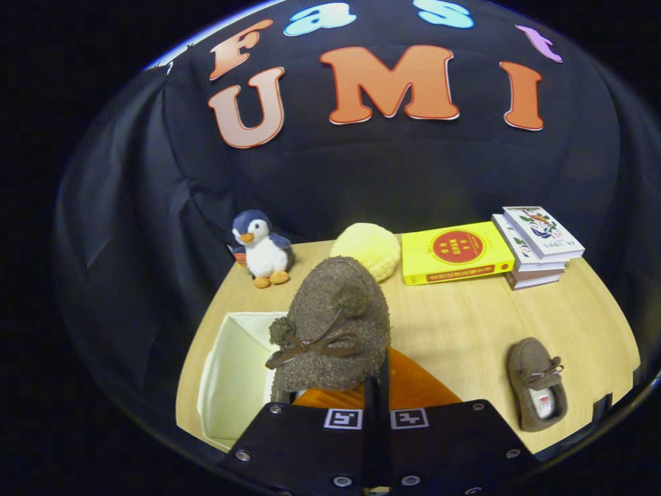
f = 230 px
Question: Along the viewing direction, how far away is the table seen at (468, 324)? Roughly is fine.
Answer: 363 millimeters

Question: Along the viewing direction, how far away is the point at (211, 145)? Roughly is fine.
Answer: 708 millimeters

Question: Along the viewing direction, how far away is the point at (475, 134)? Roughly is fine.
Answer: 474 millimeters

